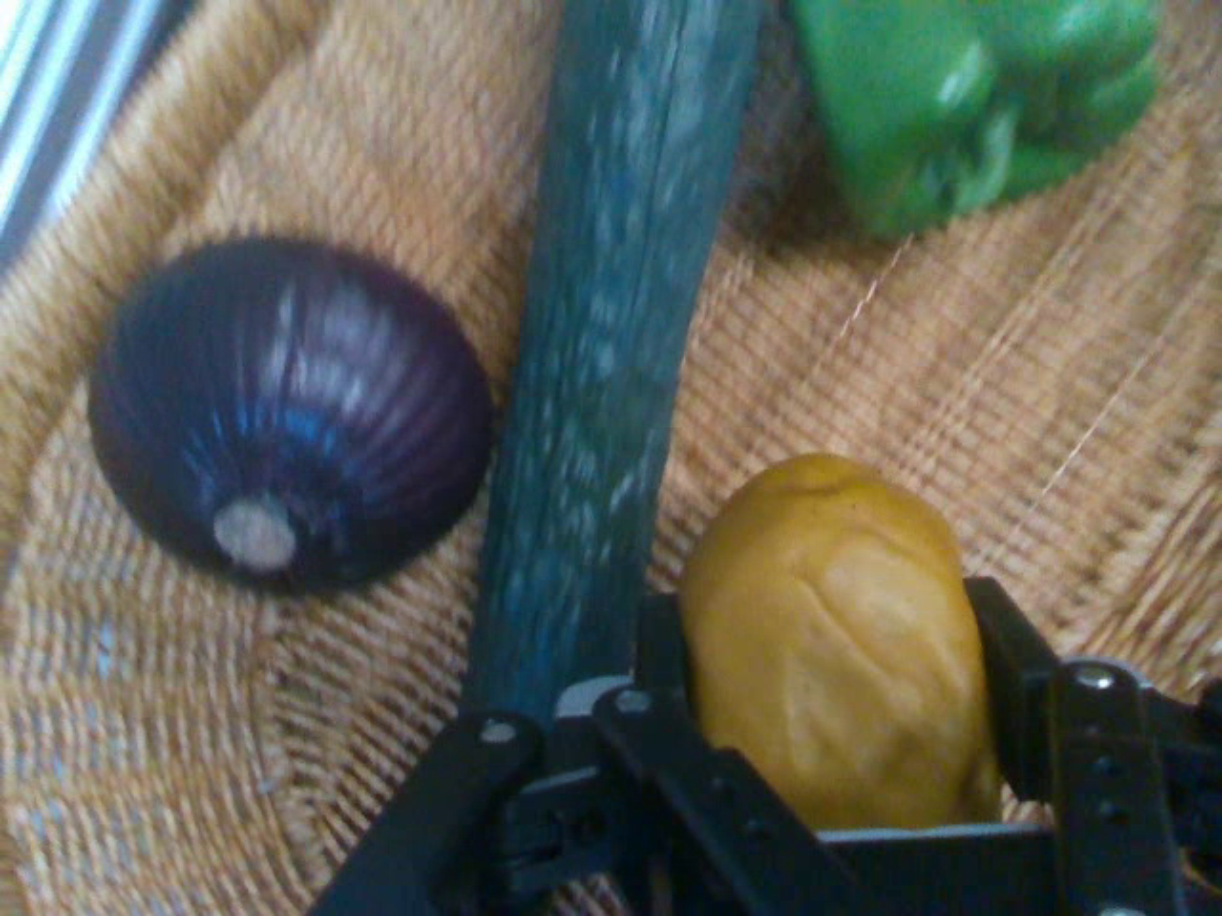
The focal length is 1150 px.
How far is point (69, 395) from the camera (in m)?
0.25
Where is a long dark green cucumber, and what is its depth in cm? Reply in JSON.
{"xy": [602, 382], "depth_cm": 22.3}
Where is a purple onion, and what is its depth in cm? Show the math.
Location: (285, 411)
Opposite edges: (94, 364), (485, 467)
Span in the image = sqrt((485 - 94)**2 + (467 - 364)**2) = 404 px
Real span ~ 7.7 cm
Distance from the camera = focal length * real span / span in the image = 1150 * 7.7 / 404 = 21.9 cm
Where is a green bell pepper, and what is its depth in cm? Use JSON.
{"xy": [976, 96], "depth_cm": 21.5}
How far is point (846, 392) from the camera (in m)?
0.26
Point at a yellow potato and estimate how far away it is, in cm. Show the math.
Location: (833, 621)
Opposite edges: (693, 664), (977, 627)
Span in the image = sqrt((977 - 693)**2 + (664 - 627)**2) = 286 px
Real span ~ 4.0 cm
Distance from the camera = focal length * real span / span in the image = 1150 * 4.0 / 286 = 16.1 cm
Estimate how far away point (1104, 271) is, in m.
0.26
